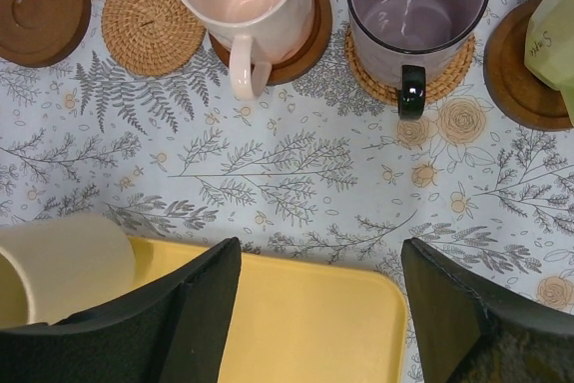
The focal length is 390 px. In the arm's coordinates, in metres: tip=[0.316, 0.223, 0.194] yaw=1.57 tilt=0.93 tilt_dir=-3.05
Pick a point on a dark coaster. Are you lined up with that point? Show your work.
Dark coaster: pixel (45, 0)
Going straight down, the gripper lands at: (350, 232)
Offset right in the picture ≈ -0.283 m
Offset up in the picture ≈ 0.216 m
Picture right, in the arm's axes = (cos(yaw), sin(yaw)) = (cos(1.57), sin(1.57)) = (0.001, 1.000)
Picture up, in the arm's axes = (-sin(yaw), cos(yaw)) = (-1.000, 0.001)
Move = offset right × picture right + offset up × picture up = -0.283 × (0.001, 1.000) + 0.216 × (-1.000, 0.001) = (-0.216, -0.283) m
New position = tip + move = (0.316, 0.223) + (-0.216, -0.283) = (0.100, -0.060) m
Length of the move = √((-0.216)² + (-0.283)²) = 0.356 m
Lined up (within 0.02 m)? 0.356 ≥ 0.02, so no
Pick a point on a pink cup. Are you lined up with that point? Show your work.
Pink cup: pixel (252, 0)
Going straight down, the gripper lands at: (350, 232)
Offset right in the picture ≈ -0.079 m
Offset up in the picture ≈ 0.194 m
Picture right, in the arm's axes = (cos(yaw), sin(yaw)) = (cos(1.57), sin(1.57)) = (0.001, 1.000)
Picture up, in the arm's axes = (-sin(yaw), cos(yaw)) = (-1.000, 0.001)
Move = offset right × picture right + offset up × picture up = -0.079 × (0.001, 1.000) + 0.194 × (-1.000, 0.001) = (-0.194, -0.079) m
New position = tip + move = (0.316, 0.223) + (-0.194, -0.079) = (0.122, 0.144) m
Length of the move = √((-0.194)² + (-0.079)²) = 0.209 m
Lined up (within 0.02 m)? 0.209 ≥ 0.02, so no
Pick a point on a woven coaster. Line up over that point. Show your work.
Woven coaster: pixel (152, 34)
Going straight down, the gripper lands at: (350, 232)
Offset right in the picture ≈ -0.177 m
Offset up in the picture ≈ 0.178 m
Picture right, in the arm's axes = (cos(yaw), sin(yaw)) = (cos(1.57), sin(1.57)) = (0.001, 1.000)
Picture up, in the arm's axes = (-sin(yaw), cos(yaw)) = (-1.000, 0.001)
Move = offset right × picture right + offset up × picture up = -0.177 × (0.001, 1.000) + 0.178 × (-1.000, 0.001) = (-0.178, -0.177) m
New position = tip + move = (0.316, 0.223) + (-0.178, -0.177) = (0.138, 0.046) m
Length of the move = √((-0.178)² + (-0.177)²) = 0.251 m
Lined up to begin with (within 0.02 m)? 0.251 ≥ 0.02, so no
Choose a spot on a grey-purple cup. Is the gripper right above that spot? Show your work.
Grey-purple cup: pixel (415, 5)
Going straight down, the gripper lands at: (350, 232)
Offset right in the picture ≈ 0.056 m
Offset up in the picture ≈ 0.186 m
Picture right, in the arm's axes = (cos(yaw), sin(yaw)) = (cos(1.57), sin(1.57)) = (0.001, 1.000)
Picture up, in the arm's axes = (-sin(yaw), cos(yaw)) = (-1.000, 0.001)
Move = offset right × picture right + offset up × picture up = 0.056 × (0.001, 1.000) + 0.186 × (-1.000, 0.001) = (-0.186, 0.056) m
New position = tip + move = (0.316, 0.223) + (-0.186, 0.056) = (0.130, 0.279) m
Length of the move = √((-0.186)² + 0.056²) = 0.194 m
Lined up (within 0.02 m)? 0.194 ≥ 0.02, so no
